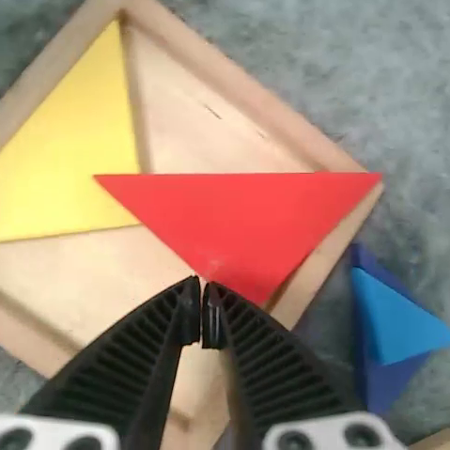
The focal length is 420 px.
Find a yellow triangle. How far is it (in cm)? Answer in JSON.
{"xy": [38, 191], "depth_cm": 13.7}
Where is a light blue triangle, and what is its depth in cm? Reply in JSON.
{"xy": [403, 332], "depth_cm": 14.7}
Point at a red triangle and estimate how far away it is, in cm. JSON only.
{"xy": [241, 229], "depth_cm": 14.7}
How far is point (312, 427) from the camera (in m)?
0.075
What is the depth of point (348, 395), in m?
0.085
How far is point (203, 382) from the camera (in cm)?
14.7
